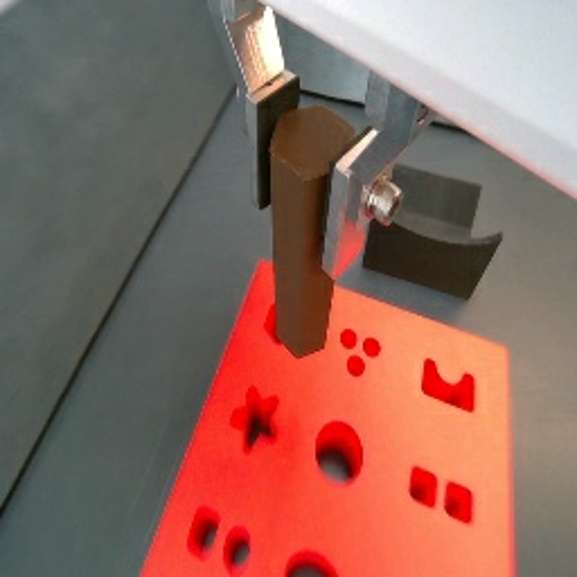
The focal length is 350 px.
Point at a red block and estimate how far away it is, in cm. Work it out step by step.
Pixel: (386, 449)
Edge pixels: (201, 420), (508, 420)
Apparent span = 508 - 201 = 307 px
Physical span: about 24.0 cm
Distance = focal length * physical span / apparent span = 350 * 24.0 / 307 = 27.4 cm
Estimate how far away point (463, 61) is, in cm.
6.3
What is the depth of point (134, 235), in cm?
40.4
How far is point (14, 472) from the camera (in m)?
0.30
